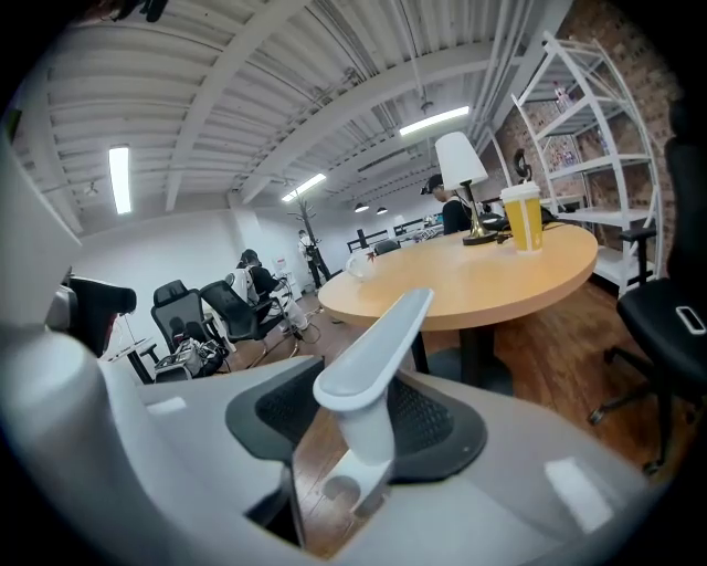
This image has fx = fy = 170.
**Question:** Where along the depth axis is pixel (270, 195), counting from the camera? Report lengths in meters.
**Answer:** 4.0 m

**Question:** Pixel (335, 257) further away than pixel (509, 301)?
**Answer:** Yes

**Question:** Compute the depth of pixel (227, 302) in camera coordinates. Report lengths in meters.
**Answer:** 1.2 m

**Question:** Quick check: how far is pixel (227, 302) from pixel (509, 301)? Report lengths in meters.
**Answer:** 1.6 m

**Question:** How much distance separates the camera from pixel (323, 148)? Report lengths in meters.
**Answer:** 2.8 m

